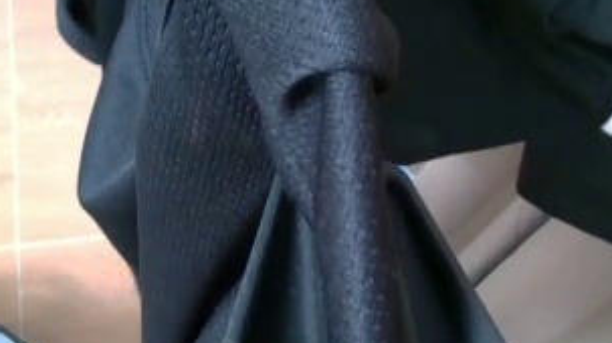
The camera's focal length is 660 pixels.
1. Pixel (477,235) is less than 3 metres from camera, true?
Yep
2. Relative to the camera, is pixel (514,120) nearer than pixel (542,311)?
Yep
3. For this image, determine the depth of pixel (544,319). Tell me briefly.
In this image, the depth of pixel (544,319) is roughly 1.063 metres.
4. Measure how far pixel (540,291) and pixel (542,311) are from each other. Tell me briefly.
The distance separating pixel (540,291) and pixel (542,311) is roughly 0.033 metres.
